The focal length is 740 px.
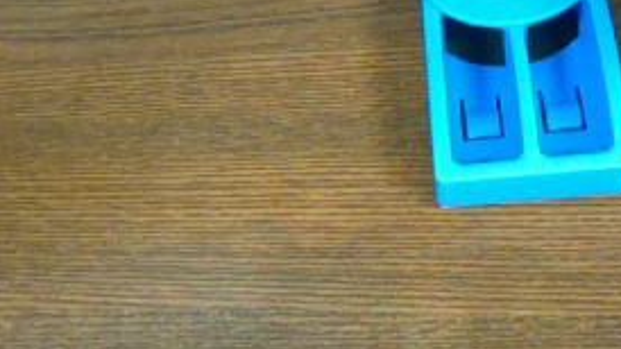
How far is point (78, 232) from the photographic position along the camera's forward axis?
23.7 centimetres

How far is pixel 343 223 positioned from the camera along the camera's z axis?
0.217m

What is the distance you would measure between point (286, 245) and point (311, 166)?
2.8 cm

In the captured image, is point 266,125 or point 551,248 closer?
point 551,248

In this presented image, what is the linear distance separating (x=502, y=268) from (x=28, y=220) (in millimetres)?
153

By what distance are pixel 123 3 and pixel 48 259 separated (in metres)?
0.109

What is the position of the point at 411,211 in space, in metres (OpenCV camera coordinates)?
(0.029, 0.011, 0.214)

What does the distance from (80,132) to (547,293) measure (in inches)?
6.49

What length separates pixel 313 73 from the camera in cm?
25.1

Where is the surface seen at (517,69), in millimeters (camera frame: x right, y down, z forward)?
(57, -29, 203)

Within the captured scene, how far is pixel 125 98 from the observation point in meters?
0.263

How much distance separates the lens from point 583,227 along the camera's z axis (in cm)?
20.0

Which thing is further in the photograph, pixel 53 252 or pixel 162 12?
pixel 162 12

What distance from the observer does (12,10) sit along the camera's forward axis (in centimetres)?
30.4

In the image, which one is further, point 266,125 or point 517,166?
point 266,125

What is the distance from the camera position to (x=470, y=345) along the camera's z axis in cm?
18.9

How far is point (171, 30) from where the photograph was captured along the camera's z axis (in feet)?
0.907

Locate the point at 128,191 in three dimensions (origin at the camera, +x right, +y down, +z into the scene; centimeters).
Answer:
(-5.9, 0.6, 24.1)

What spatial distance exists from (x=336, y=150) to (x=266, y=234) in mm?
35

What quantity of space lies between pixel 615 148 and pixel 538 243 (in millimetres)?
32

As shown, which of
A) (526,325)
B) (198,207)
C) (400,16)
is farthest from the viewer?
(400,16)

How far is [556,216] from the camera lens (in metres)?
0.204

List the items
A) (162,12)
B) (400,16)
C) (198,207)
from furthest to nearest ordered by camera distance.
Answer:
(162,12), (400,16), (198,207)
